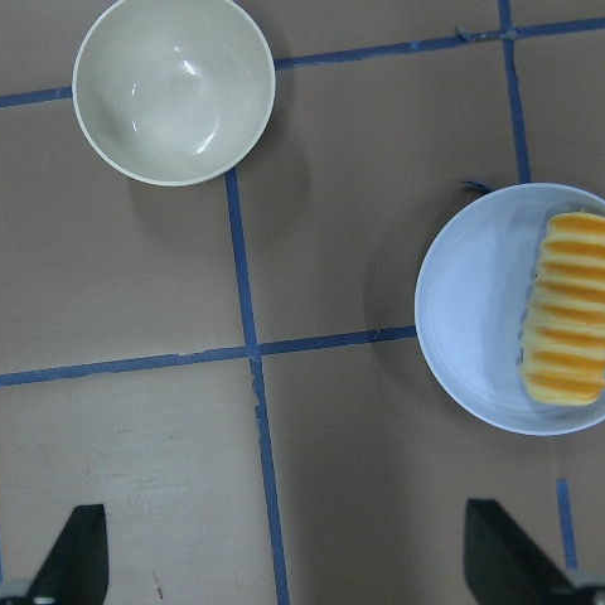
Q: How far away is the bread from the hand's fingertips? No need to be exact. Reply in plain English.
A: About 375 mm from the bread.
